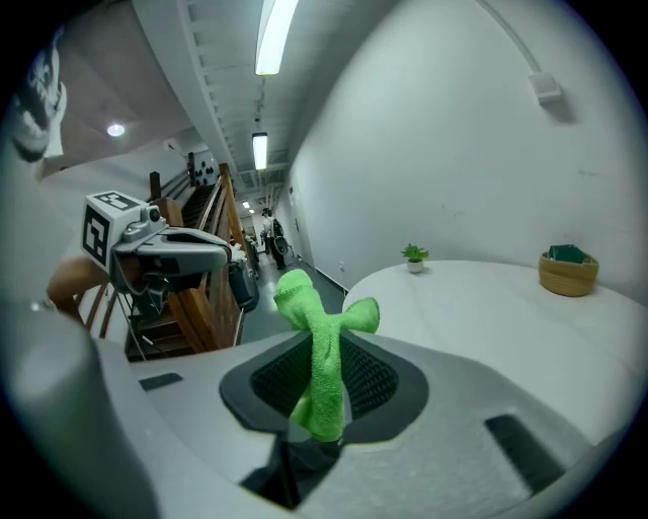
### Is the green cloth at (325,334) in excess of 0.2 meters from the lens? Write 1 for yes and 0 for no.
0

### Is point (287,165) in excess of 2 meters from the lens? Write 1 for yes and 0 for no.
1

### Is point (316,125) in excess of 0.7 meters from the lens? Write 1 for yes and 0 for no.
1

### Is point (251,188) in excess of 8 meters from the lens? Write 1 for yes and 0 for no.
0

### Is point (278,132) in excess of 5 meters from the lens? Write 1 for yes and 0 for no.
0

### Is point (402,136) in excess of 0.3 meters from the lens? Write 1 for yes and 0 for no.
1

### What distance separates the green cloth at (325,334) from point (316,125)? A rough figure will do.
~2.1 meters

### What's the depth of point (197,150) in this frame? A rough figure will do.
~3.7 meters

